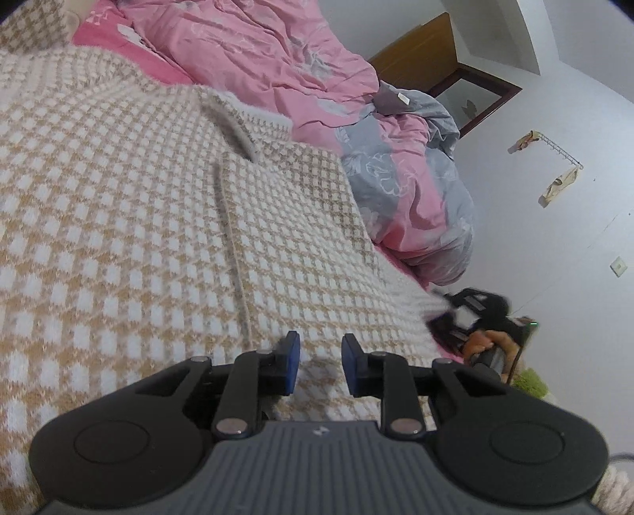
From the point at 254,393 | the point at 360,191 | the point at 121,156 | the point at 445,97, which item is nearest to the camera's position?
the point at 254,393

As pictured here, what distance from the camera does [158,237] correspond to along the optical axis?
0.127m

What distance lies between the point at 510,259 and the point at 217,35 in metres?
1.638

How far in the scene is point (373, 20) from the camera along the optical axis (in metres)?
1.655

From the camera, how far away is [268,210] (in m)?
0.223

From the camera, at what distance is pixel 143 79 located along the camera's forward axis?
0.207 metres

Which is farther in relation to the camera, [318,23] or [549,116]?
[549,116]

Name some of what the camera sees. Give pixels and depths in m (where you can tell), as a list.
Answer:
- wooden door [419,52]: 1.842 m
- folded panel [293,221]: 0.244 m
- checked knit garment [138,221]: 0.121 m
- hook rail [559,150]: 1.321 m
- white wall [574,99]

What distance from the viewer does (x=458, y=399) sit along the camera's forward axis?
6.7 centimetres

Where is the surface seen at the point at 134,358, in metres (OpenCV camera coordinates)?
(-0.062, 0.029, 0.082)

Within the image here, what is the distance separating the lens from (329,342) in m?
0.173

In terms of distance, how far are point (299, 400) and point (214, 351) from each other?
0.046m

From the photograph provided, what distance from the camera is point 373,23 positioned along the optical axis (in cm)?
167.7

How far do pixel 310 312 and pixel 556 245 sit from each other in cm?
167.5

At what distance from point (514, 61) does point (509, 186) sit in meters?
1.432

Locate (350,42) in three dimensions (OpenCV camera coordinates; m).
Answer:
(0.242, -1.781, 1.772)

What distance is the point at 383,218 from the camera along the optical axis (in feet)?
1.746

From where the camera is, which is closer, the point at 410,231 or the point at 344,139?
the point at 344,139
